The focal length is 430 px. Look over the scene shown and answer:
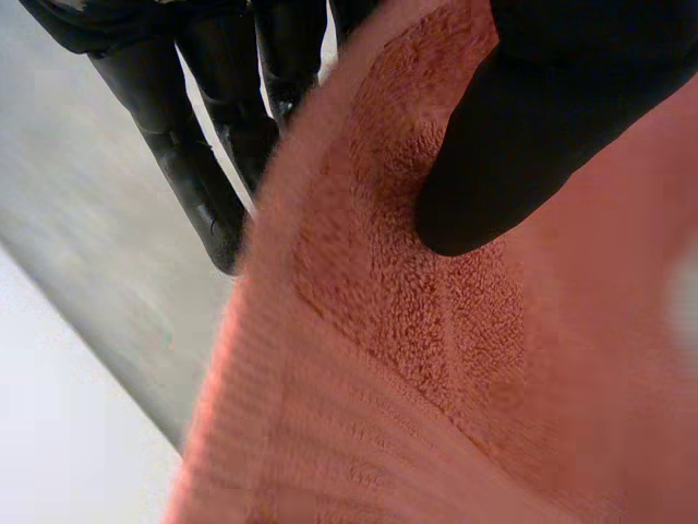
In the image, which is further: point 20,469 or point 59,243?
point 59,243

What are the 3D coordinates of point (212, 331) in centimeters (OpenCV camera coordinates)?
(-19.6, 9.3, 60.7)

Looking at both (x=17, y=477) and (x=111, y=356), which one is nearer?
(x=17, y=477)

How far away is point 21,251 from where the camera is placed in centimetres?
62.2

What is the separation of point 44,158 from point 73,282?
197 mm

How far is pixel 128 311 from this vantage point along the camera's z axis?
62.0 cm

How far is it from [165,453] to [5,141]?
20.70 inches

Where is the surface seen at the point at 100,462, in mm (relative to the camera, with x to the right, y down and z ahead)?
(-318, 251, 541)

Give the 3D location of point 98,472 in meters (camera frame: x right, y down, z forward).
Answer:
(-0.316, 0.260, 0.534)

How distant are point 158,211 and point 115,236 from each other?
7.5 centimetres

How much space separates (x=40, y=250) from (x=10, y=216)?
0.226 ft

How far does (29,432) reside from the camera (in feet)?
1.708

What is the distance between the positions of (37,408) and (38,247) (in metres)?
0.237

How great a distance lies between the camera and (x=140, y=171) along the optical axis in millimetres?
651

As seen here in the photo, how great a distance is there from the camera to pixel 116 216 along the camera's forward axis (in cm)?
64.2

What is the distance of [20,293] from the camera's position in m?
0.598

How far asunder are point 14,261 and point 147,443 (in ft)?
1.095

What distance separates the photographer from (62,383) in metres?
0.568

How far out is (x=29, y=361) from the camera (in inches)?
22.05

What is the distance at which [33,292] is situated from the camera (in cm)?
60.9

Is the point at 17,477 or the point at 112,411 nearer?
the point at 17,477
